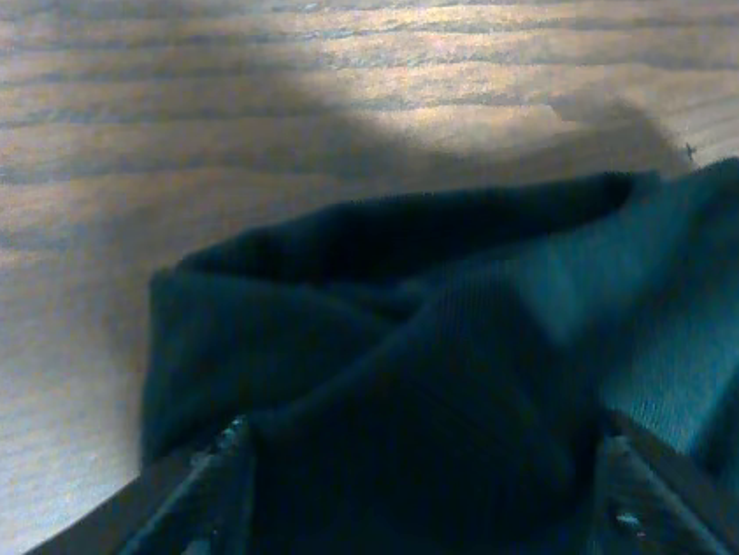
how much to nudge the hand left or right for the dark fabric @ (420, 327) Right 0.1in
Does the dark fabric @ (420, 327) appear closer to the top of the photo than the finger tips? Yes
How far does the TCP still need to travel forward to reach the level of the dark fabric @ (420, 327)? 0.7in
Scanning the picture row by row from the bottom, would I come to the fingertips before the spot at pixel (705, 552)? No
